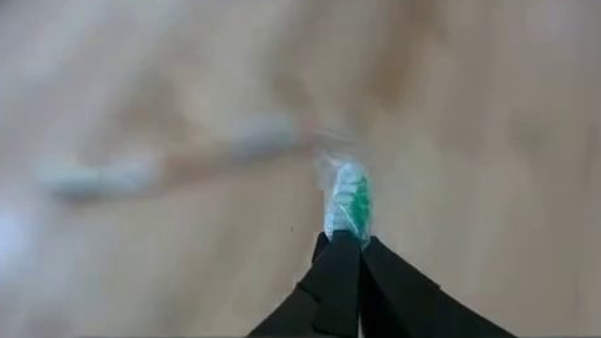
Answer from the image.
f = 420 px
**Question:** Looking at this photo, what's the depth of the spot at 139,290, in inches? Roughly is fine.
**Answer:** 9in.

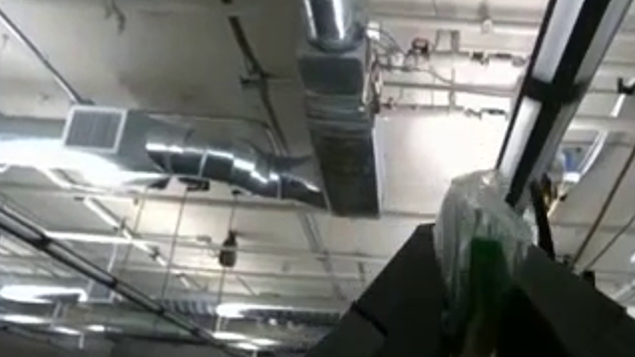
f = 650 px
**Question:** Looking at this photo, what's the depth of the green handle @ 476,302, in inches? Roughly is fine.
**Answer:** 3in.

